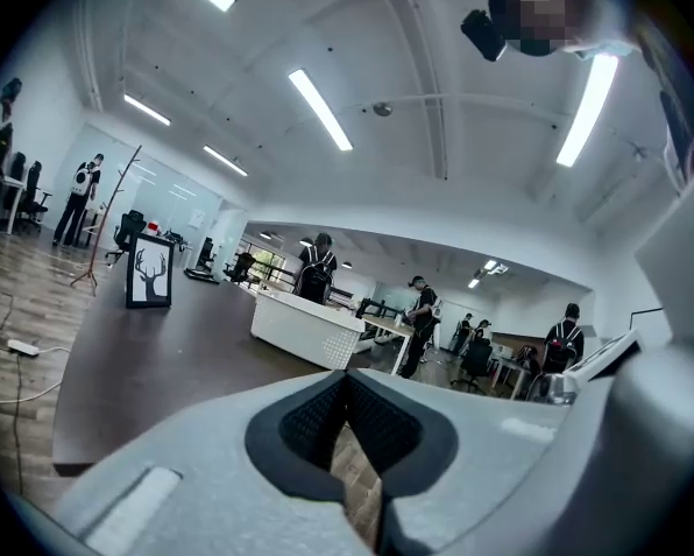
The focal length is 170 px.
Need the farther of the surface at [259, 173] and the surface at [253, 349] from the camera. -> surface at [259, 173]
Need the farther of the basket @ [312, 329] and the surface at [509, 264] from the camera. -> surface at [509, 264]
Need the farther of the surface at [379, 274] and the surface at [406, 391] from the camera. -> surface at [379, 274]
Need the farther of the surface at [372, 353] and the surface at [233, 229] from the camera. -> surface at [233, 229]
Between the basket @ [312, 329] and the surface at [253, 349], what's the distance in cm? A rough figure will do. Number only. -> 18
